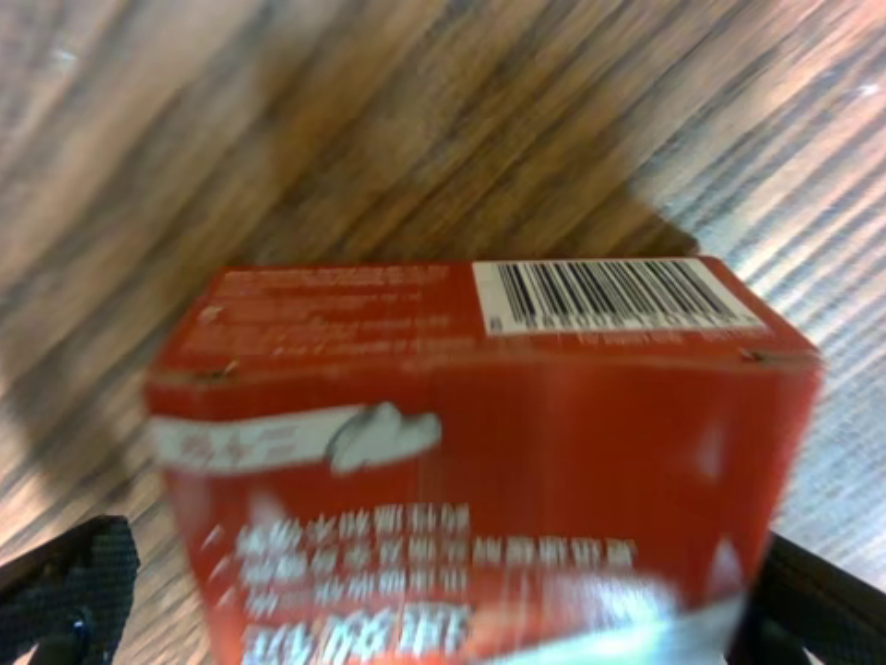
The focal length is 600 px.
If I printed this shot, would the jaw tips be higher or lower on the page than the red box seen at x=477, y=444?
lower
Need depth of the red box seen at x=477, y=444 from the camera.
approximately 0.062 metres
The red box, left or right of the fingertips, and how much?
right: 0.007 metres
